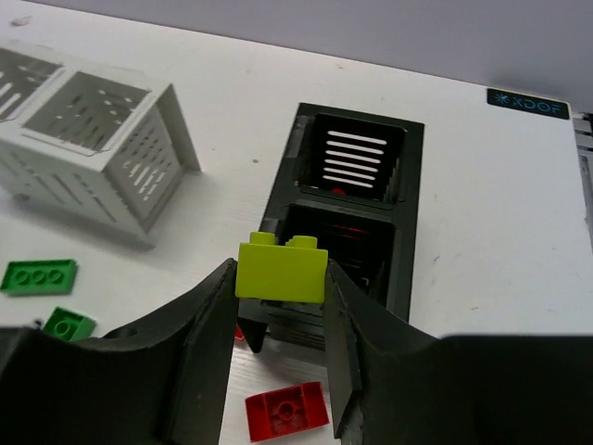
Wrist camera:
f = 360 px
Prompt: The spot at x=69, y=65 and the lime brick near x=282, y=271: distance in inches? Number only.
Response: 12.9

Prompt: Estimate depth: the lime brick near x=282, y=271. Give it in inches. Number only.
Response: 5.0

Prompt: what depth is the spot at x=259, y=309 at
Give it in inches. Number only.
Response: 8.7

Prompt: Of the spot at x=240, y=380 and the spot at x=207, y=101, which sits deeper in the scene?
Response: spot at x=207, y=101

